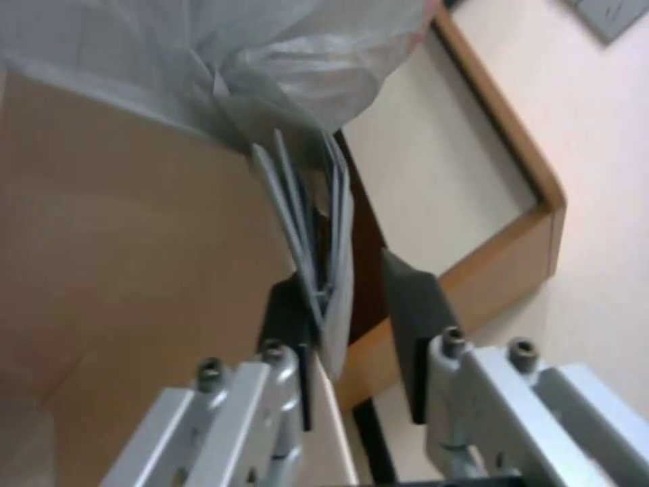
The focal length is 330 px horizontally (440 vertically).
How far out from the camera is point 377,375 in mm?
563

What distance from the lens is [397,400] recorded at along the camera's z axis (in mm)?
699

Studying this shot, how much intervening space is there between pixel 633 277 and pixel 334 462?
0.612 m

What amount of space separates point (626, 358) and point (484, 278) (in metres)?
0.335

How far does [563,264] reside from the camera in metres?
0.571

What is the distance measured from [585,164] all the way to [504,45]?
0.817ft

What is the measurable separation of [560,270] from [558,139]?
0.609 feet

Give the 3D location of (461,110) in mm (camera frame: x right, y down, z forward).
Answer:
(151, -110, 360)

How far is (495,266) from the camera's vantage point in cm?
35.8

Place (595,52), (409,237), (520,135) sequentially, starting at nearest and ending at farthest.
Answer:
1. (520,135)
2. (409,237)
3. (595,52)

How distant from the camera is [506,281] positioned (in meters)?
0.443

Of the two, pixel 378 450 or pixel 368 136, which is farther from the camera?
pixel 378 450

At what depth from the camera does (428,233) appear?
1.201 ft

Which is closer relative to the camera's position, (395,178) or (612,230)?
(395,178)

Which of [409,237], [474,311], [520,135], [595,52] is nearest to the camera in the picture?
[520,135]

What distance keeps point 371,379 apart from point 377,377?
0.052ft

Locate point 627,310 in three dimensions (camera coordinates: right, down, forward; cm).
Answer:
(48.2, 8.0, 51.7)

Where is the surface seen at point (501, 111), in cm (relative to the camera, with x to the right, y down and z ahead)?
(17.3, -9.7, 31.8)

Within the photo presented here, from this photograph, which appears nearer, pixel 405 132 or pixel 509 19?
pixel 405 132

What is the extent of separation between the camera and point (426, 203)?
1.220 feet

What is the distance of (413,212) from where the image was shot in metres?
0.379

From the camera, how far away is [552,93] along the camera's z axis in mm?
624

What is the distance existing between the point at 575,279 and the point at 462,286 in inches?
13.49
